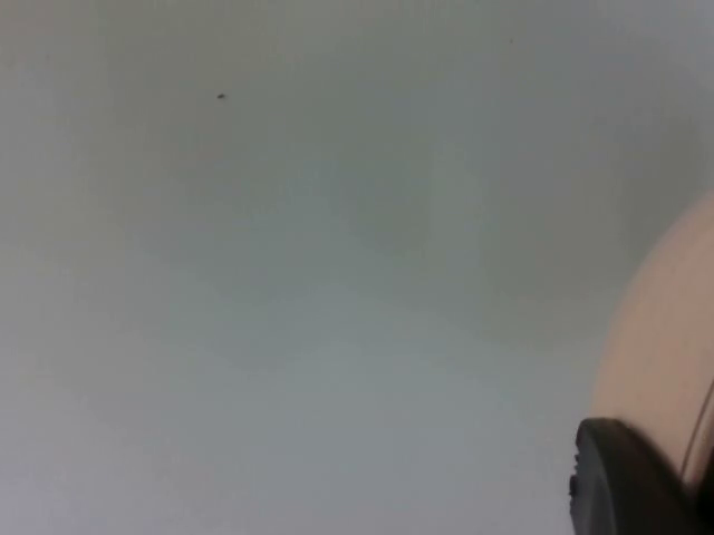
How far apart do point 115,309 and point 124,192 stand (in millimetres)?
42

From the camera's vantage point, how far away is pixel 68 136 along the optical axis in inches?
9.34

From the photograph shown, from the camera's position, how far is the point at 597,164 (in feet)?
0.844

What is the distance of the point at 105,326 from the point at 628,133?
0.205 m

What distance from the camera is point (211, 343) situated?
251mm

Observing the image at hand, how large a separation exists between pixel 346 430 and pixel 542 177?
12.0 centimetres

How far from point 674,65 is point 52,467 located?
272 mm

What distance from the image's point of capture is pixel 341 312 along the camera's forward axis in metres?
0.255

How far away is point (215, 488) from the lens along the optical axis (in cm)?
25.8

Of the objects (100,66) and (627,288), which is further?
(627,288)

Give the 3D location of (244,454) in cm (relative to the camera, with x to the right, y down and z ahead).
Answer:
(-4.4, 6.6, 25.8)

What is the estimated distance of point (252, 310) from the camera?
0.824 ft

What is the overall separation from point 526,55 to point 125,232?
0.157 meters

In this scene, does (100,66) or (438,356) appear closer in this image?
(100,66)

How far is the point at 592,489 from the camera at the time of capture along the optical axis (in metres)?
0.108

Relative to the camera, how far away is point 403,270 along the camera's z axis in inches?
10.05

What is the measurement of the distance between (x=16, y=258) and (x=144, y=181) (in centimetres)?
5.2

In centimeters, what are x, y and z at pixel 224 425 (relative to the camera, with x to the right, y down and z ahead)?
(-5.1, 5.4, 25.5)

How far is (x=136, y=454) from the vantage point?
0.253m

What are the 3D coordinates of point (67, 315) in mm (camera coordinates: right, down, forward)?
(-104, 13, 245)
